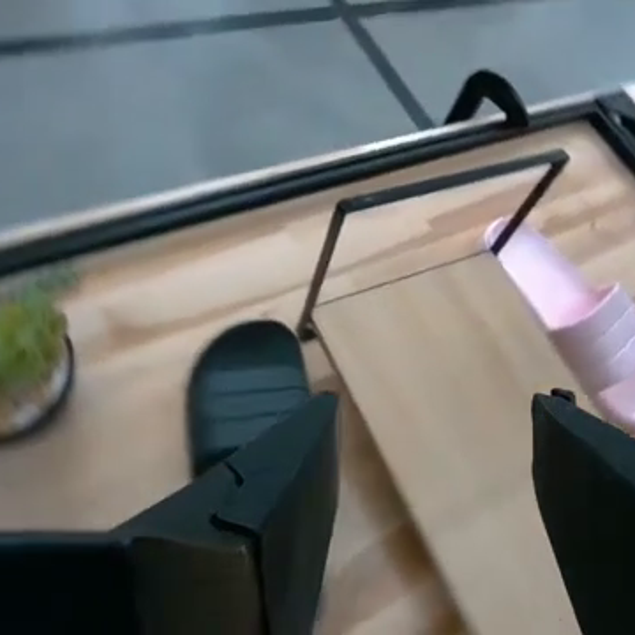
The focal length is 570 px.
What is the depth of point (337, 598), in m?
0.414
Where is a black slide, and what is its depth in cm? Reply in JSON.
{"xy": [246, 388], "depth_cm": 42.3}
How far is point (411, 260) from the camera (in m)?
0.584
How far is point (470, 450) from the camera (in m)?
0.450
